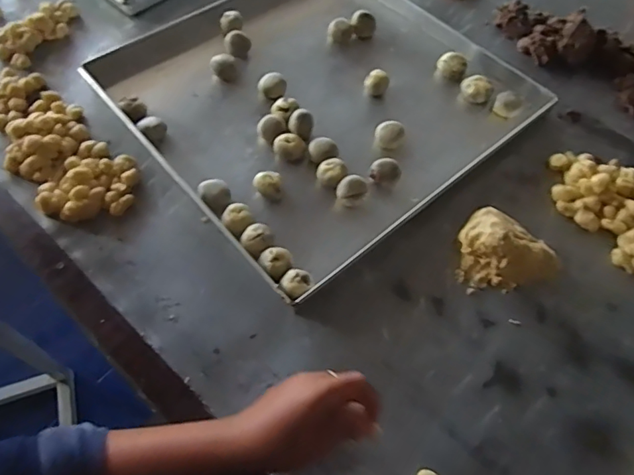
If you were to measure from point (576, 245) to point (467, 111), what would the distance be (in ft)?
0.850

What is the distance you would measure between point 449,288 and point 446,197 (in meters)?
0.129

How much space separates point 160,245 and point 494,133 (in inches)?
19.40

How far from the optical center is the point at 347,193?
0.631 meters

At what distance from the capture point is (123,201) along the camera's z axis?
61.6cm

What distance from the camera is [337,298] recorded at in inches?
22.30

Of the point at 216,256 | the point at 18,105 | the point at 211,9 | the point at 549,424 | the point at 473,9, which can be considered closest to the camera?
the point at 549,424

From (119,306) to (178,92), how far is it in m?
0.357

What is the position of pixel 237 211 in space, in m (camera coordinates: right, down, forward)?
(-0.099, -0.033, 0.605)

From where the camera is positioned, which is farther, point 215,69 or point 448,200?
point 215,69

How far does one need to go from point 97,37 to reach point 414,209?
591mm

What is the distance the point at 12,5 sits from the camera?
84.1cm

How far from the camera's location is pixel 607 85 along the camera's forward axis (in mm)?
751

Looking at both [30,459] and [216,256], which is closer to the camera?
[30,459]

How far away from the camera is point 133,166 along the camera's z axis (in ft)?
2.096

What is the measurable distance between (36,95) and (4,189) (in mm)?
172

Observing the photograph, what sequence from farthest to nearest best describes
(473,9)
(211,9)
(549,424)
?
(473,9), (211,9), (549,424)

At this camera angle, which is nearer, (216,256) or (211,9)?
(216,256)

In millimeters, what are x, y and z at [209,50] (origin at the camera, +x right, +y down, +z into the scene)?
(-168, -291, 759)

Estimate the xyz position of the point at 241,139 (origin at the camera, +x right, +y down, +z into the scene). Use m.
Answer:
(-0.121, -0.157, 0.780)

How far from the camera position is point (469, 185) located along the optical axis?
64.9cm

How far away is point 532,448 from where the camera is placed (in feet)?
1.609

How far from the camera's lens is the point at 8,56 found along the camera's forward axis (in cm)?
73.7
